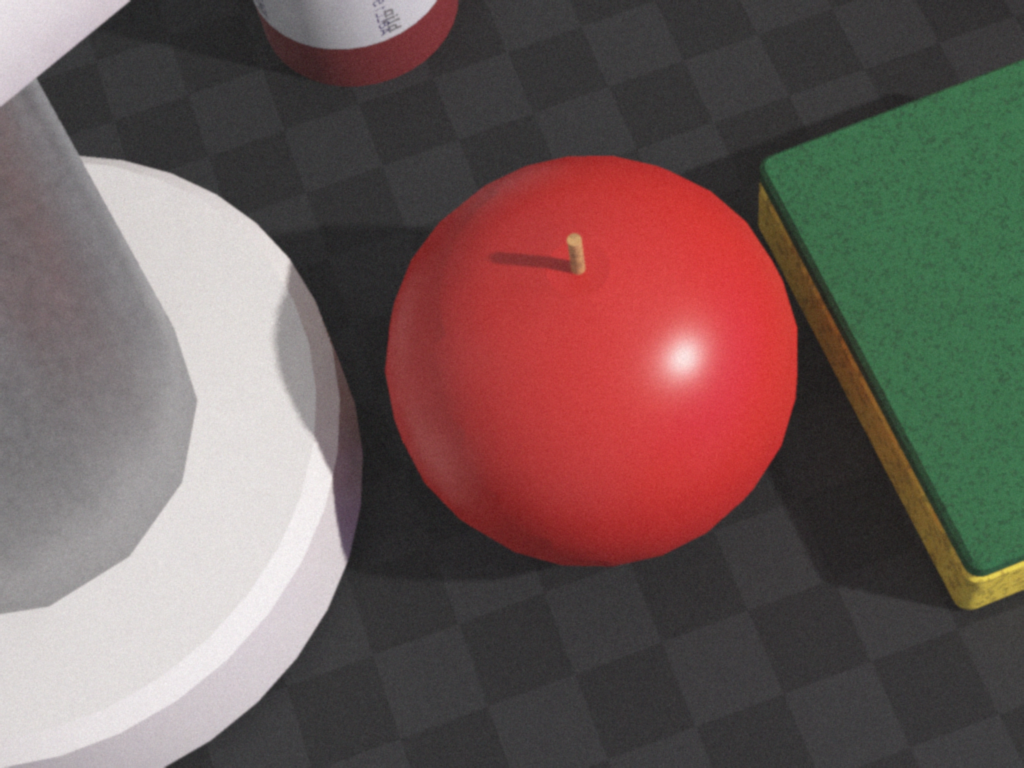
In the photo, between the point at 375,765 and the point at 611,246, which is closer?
the point at 611,246

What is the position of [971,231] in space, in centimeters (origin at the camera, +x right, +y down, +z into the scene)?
(9.4, -3.1, 39.5)

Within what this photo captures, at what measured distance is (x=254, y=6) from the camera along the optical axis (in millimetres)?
471

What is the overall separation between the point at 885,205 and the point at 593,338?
0.091 meters

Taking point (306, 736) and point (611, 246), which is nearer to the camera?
point (611, 246)

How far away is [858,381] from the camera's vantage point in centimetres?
39.3

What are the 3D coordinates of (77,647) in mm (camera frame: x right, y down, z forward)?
(-82, 50, 364)

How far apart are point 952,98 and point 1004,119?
12mm

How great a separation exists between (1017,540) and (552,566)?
0.094 meters

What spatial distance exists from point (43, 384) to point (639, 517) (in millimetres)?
109

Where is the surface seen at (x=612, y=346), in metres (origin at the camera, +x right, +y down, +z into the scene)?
(0.018, -0.007, 0.340)

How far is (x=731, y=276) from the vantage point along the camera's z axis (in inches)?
13.82

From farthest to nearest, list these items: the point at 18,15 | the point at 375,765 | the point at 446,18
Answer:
the point at 446,18 > the point at 375,765 > the point at 18,15

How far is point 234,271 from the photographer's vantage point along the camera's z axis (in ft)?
1.303

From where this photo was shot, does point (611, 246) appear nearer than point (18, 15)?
No

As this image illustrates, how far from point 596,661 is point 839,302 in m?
0.087

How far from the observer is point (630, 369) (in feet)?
1.115

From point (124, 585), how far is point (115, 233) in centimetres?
6.9

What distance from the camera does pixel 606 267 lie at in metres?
0.345

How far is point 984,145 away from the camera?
403 mm

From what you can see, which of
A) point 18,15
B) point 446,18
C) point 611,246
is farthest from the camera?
point 446,18

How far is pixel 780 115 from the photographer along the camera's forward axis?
44.2 cm

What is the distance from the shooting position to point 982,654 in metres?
0.382
